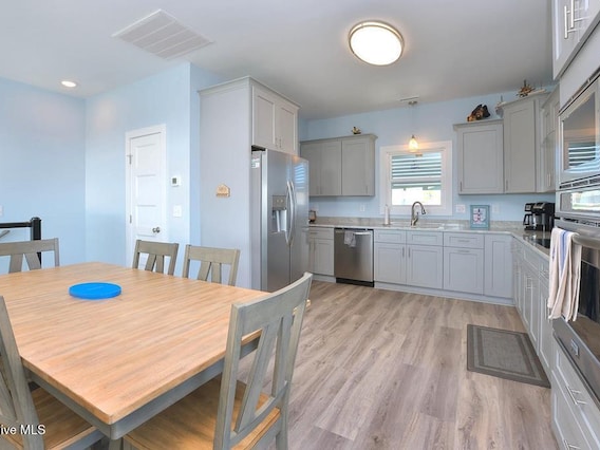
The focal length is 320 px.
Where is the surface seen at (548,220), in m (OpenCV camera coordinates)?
(2.78, -0.05, 3.74)

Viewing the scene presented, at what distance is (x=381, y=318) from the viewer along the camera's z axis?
349 cm

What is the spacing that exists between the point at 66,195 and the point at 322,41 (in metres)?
3.71

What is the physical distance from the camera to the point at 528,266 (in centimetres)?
274

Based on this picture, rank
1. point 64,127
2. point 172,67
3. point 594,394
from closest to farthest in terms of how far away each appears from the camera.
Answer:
point 594,394
point 172,67
point 64,127

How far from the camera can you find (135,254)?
7.76 ft

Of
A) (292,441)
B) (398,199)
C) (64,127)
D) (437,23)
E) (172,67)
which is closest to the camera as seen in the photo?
(292,441)

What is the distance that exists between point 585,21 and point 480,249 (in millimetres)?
3220

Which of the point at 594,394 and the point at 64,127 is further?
the point at 64,127

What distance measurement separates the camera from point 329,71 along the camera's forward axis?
354 cm

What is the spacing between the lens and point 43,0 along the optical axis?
7.27 ft

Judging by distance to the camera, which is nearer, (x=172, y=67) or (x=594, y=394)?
(x=594, y=394)

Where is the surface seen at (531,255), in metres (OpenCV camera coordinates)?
(1.79, 0.23, 2.58)

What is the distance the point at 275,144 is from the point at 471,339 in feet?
8.93

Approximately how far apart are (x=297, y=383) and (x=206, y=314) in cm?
118

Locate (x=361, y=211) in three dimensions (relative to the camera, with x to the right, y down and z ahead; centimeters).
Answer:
(101, -22, 538)

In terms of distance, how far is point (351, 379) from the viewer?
226 centimetres

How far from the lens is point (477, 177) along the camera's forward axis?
14.2 ft

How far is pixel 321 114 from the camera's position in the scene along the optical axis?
5.32 metres

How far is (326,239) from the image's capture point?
506 centimetres

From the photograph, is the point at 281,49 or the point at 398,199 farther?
the point at 398,199

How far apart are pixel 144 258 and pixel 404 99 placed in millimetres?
3999

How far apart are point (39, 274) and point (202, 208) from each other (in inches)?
63.8
